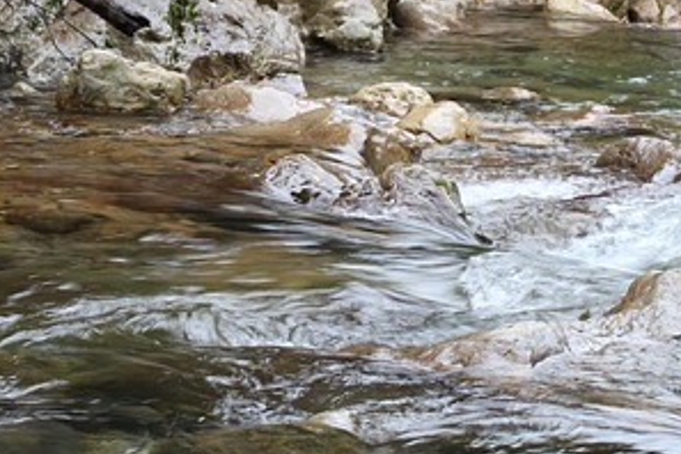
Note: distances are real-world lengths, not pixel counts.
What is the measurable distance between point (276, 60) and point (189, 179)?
12.8 feet

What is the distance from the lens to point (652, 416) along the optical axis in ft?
10.7

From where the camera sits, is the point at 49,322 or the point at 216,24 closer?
the point at 49,322

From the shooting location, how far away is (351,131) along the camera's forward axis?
7376 mm

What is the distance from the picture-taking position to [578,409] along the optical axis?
10.8 ft

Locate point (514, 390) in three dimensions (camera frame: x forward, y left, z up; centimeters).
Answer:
(342, -45, -42)

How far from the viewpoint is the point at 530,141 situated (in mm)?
7772

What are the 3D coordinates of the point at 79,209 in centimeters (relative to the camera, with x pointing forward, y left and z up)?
(528, 106, 7)

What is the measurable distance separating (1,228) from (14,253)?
0.37 metres

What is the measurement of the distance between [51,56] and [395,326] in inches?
218

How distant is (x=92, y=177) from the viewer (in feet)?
19.5

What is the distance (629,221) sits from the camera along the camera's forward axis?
5849 mm

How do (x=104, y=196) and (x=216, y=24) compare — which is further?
(x=216, y=24)

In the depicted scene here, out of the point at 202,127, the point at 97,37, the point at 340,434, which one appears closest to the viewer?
the point at 340,434

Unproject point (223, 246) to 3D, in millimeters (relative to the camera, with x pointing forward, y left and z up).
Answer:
(4916, 441, -73)

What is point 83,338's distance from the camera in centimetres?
373

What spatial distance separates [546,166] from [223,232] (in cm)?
250

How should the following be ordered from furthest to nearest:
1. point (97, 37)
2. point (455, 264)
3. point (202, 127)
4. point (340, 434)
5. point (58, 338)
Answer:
1. point (97, 37)
2. point (202, 127)
3. point (455, 264)
4. point (58, 338)
5. point (340, 434)

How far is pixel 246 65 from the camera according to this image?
9.56 meters

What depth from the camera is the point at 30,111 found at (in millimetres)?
7703

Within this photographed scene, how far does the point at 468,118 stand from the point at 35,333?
478cm

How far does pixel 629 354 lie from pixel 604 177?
3.03 meters

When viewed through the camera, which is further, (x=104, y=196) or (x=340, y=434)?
(x=104, y=196)
